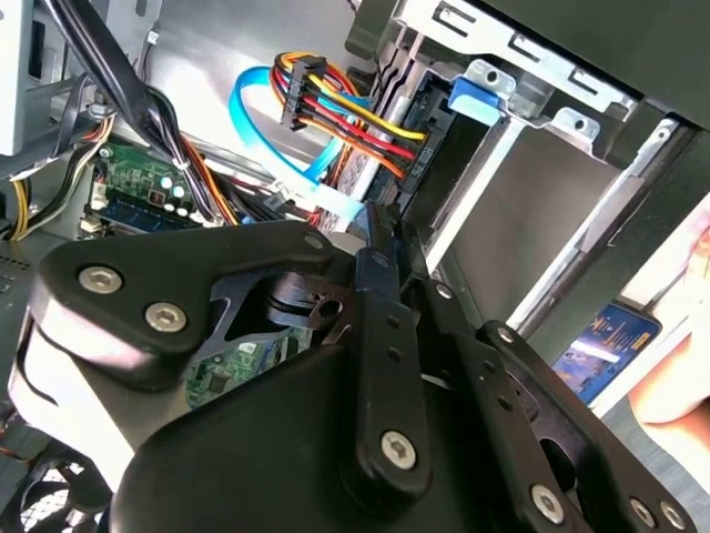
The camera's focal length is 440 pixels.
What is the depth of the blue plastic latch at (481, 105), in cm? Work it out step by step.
Actual span ≈ 1.7 cm
Opposite edges: (452, 91), (500, 115)
Span in the image = √((500 − 452)² + (115 − 91)²) = 54 px
Depth = focal length × actual span / span in the image = 440 × 1.7 / 54 = 13.9 cm
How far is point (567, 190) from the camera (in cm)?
20.6
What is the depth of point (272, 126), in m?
0.302
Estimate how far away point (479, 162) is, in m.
0.160
